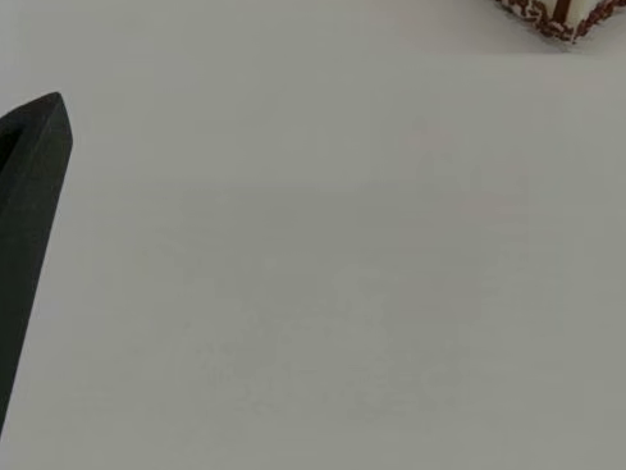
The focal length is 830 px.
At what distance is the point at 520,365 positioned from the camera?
20.3 centimetres

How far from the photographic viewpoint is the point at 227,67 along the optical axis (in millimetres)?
281

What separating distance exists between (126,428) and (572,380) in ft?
0.345

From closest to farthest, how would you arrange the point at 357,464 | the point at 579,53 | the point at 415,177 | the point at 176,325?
the point at 357,464 → the point at 176,325 → the point at 415,177 → the point at 579,53

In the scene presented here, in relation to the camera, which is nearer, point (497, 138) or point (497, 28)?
point (497, 138)

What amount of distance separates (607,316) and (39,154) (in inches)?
6.16

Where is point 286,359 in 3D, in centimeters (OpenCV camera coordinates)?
(-0.6, 3.0, 20.4)

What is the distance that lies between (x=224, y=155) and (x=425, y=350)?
8.9 cm

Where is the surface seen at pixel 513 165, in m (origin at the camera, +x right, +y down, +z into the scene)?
(0.061, -0.021, 0.250)

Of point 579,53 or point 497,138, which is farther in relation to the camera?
point 579,53

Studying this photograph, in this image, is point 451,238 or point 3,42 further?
point 3,42

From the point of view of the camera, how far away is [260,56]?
11.27 inches

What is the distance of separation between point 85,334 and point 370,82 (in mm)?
127

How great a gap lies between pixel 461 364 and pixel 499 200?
59 millimetres

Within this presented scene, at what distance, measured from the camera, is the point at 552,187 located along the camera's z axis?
0.244 metres

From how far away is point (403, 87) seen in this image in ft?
0.901

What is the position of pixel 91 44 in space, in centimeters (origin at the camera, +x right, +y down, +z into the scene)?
(-7.9, -6.8, 29.0)

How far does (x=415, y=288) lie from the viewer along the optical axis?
0.218 metres

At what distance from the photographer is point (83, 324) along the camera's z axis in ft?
0.691

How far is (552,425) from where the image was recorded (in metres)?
0.192

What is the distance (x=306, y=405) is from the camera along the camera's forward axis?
196 mm

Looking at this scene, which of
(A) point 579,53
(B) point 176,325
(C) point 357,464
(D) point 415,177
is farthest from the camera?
(A) point 579,53

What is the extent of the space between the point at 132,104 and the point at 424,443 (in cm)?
14.6
